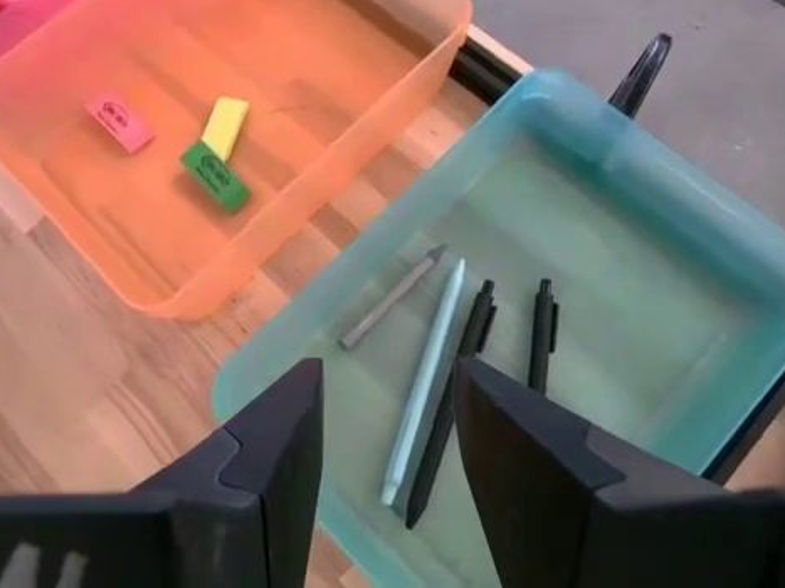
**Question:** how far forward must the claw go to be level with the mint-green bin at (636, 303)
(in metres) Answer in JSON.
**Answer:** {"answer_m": 0.204}

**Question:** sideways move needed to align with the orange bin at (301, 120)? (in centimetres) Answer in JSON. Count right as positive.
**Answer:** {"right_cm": -4.0}

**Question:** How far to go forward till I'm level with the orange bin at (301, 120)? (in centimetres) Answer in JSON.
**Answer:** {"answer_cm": 28.9}

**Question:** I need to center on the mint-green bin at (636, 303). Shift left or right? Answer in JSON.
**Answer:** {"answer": "right"}

